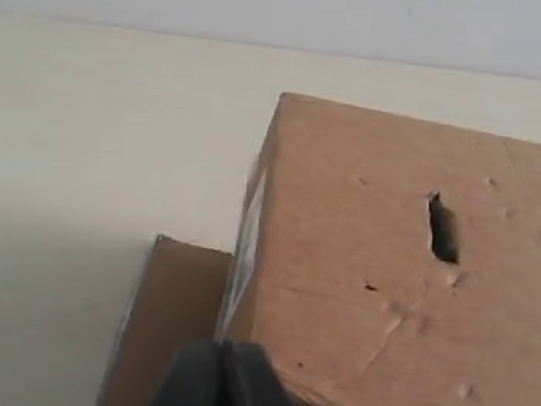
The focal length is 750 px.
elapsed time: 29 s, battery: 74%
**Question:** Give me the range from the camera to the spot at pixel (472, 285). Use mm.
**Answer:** 272 millimeters

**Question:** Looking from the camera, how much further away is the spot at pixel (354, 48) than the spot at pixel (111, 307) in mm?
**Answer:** 319 millimeters

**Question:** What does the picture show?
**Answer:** A worn brown cardboard box with a slot-shaped hole, with another piece of brown cardboard beside it against a pale background.

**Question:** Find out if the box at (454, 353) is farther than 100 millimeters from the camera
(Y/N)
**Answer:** Y

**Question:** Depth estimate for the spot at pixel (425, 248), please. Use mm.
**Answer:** 285 millimeters

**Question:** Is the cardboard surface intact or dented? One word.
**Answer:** Dented

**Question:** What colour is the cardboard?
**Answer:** Brown

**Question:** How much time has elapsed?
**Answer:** 29 seconds have elapsed.

